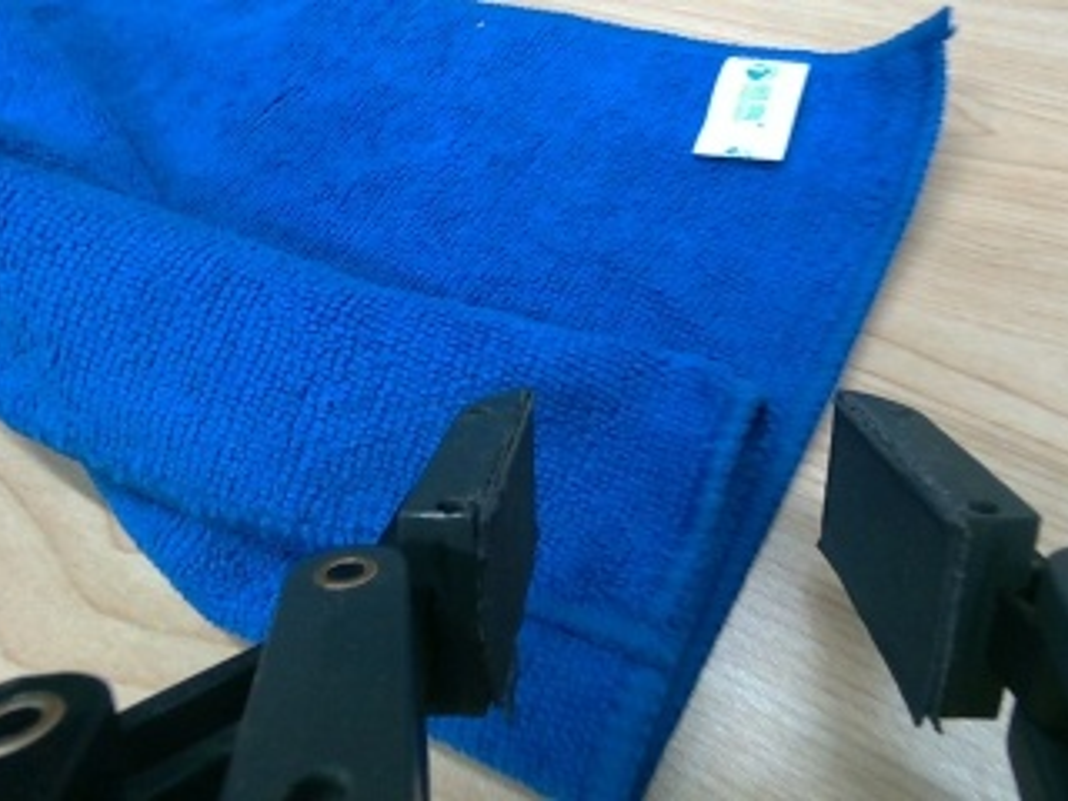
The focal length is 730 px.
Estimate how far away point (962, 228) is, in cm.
15.1
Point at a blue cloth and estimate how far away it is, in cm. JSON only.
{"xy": [305, 218], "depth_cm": 17.3}
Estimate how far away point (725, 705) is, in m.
0.112
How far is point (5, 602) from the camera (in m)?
0.136
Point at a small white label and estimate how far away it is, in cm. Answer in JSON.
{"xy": [755, 98], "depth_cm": 17.1}
